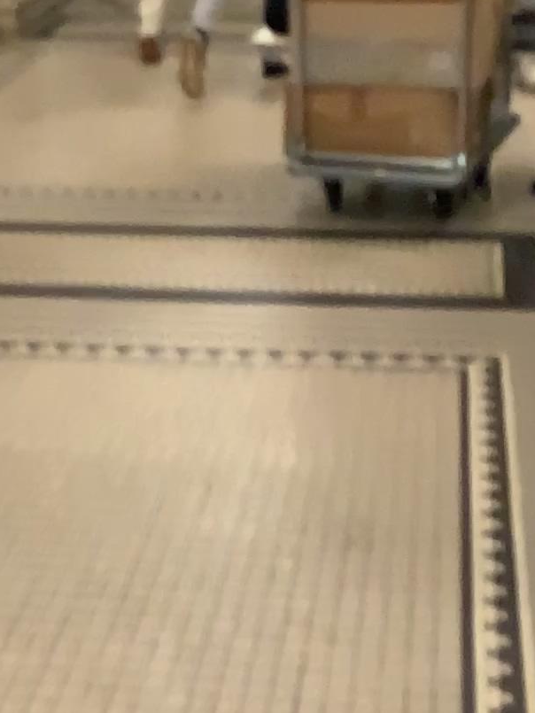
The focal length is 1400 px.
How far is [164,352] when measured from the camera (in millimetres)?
3694

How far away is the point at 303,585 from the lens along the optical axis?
2627 mm

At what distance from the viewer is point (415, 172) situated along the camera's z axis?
451cm

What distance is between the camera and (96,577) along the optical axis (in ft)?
8.71

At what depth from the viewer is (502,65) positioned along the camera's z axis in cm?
465

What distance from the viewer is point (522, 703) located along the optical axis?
229 centimetres

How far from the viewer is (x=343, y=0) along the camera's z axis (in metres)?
4.37

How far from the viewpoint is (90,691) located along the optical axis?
7.65ft

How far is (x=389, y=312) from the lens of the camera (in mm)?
3956
